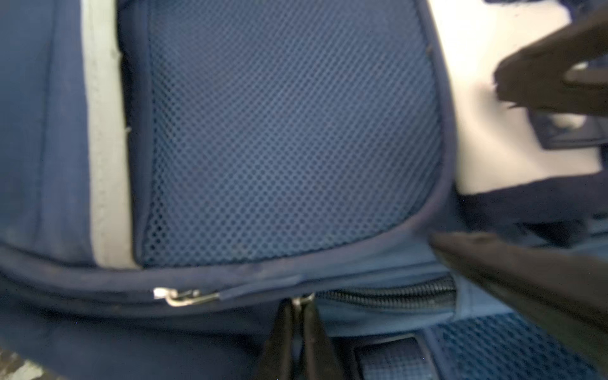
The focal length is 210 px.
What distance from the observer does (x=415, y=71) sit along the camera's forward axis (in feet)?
0.260

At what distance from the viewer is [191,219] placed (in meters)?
0.066

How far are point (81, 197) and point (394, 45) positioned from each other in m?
0.116

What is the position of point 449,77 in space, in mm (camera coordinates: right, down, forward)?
(57, -39, 79)

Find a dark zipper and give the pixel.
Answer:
(388,293)

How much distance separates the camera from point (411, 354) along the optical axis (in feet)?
0.301

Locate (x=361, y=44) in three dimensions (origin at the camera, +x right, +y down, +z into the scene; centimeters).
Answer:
(2.5, -5.2, 8.1)

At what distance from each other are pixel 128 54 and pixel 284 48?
2.14 inches

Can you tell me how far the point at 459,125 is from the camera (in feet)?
0.251

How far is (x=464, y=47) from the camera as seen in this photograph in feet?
0.265

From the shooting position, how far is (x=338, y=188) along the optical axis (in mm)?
73

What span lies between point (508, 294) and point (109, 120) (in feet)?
0.427

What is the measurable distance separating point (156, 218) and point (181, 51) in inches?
2.24

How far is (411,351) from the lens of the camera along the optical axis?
0.092 meters

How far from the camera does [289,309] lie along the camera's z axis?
0.270 ft

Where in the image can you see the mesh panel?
(289, 138)
